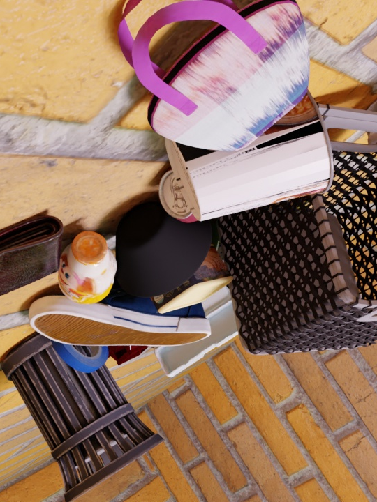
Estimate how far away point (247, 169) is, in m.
0.53
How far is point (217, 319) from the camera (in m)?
1.25
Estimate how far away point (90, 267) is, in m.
0.66
